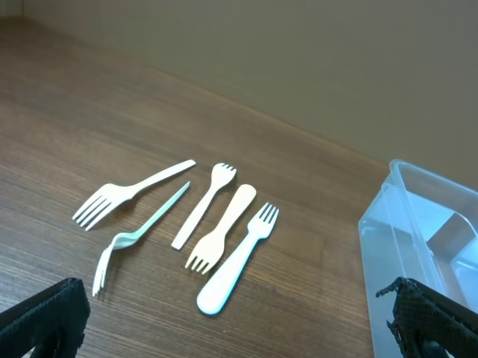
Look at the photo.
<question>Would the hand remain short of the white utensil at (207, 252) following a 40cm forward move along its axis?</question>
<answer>no</answer>
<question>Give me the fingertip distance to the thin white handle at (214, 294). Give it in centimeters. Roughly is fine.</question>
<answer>The thin white handle at (214, 294) is 19cm away.</answer>
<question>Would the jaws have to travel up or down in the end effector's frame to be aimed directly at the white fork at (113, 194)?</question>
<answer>In gripper coordinates, the vertical direction toward the white fork at (113, 194) is down.</answer>
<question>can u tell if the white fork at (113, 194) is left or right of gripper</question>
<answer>Going by the photo, left.</answer>
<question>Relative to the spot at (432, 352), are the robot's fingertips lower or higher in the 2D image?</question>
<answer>The robot's fingertips are higher in the 2D image.</answer>
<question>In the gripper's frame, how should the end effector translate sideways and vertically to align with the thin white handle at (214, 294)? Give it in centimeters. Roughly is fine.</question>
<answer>Go 2cm to the left and 14cm down.</answer>
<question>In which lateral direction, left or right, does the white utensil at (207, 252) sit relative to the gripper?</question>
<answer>I'm going with left.</answer>
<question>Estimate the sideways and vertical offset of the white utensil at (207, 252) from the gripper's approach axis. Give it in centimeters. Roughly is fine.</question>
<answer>The gripper should go 3cm to the left and 13cm down.</answer>
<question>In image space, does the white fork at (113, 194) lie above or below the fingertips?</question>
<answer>The white fork at (113, 194) appears above the fingertips in the photo.</answer>
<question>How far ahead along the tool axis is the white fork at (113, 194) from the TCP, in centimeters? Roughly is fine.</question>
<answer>20cm in the pointing direction.</answer>
